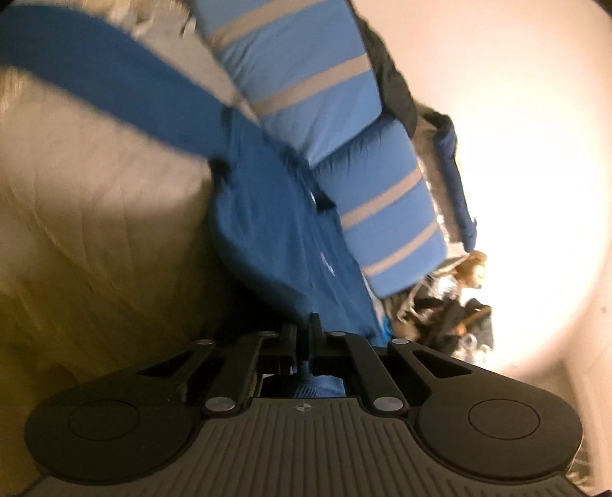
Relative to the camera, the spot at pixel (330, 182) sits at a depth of 73.0 centimetres.
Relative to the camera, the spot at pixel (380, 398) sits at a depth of 6.1 centimetres.
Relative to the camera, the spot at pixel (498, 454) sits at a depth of 3.6 centimetres.
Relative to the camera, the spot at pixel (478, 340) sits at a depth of 126.4 centimetres.
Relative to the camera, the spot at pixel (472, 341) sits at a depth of 116.9 centimetres.
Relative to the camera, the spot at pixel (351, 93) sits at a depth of 59.8 centimetres.
